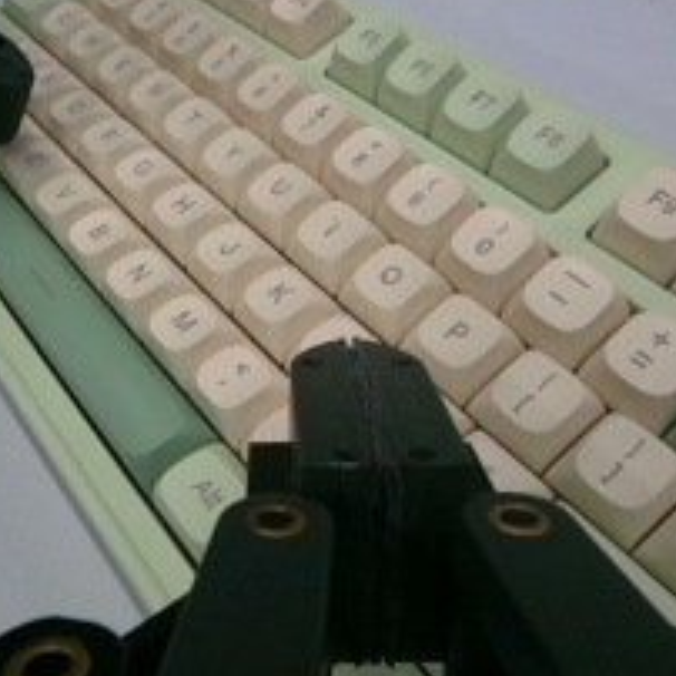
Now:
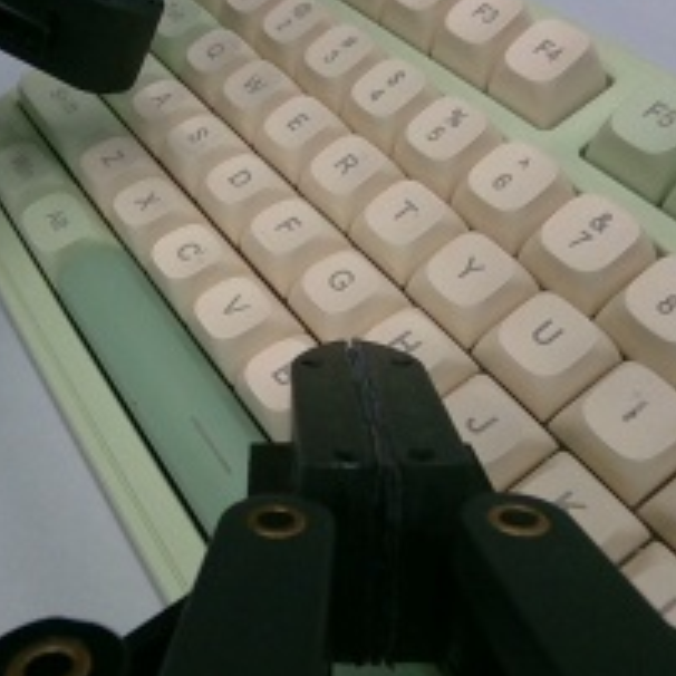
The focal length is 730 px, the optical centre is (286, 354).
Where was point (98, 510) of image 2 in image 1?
out of view
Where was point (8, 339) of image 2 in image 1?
out of view
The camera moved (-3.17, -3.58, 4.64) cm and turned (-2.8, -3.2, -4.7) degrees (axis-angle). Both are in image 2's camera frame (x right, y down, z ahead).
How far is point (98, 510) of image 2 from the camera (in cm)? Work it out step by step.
Same point in image 1: out of view, so can't triangulate
Depth ≈ 15.6 cm
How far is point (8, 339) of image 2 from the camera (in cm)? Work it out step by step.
Same point in image 1: out of view, so can't triangulate
Depth ≈ 18.7 cm
